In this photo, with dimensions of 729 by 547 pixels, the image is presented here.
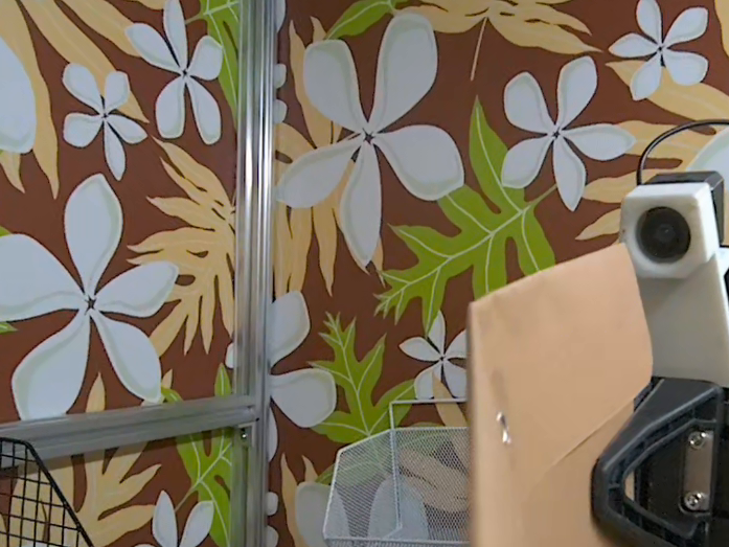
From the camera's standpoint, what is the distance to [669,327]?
271 mm

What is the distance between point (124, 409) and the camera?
0.745 metres

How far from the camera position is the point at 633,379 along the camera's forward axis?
249 millimetres

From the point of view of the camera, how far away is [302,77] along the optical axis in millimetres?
902

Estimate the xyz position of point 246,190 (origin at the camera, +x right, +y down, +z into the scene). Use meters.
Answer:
(-0.132, -0.089, 0.907)

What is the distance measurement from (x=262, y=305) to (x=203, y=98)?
22.9cm

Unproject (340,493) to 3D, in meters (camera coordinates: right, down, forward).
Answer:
(-0.020, 0.209, 0.708)

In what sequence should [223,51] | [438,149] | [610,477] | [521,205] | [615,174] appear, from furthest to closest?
[223,51], [438,149], [521,205], [615,174], [610,477]

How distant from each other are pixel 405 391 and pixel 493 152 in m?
0.270

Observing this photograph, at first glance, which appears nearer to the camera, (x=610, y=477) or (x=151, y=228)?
(x=610, y=477)

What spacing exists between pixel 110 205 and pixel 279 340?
25.1 centimetres

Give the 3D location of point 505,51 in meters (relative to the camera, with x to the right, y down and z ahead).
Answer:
(0.156, -0.219, 0.760)

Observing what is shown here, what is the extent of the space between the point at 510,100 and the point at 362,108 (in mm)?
184

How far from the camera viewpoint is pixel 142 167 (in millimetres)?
778

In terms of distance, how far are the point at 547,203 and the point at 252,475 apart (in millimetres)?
474

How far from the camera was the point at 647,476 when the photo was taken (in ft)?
0.754

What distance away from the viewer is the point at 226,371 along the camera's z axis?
34.73 inches

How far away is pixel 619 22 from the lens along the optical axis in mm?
697

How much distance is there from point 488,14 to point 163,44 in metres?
0.340

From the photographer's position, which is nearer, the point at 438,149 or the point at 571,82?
the point at 571,82

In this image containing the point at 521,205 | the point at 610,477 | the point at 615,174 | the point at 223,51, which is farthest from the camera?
the point at 223,51

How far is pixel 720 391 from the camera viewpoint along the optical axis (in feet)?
0.786
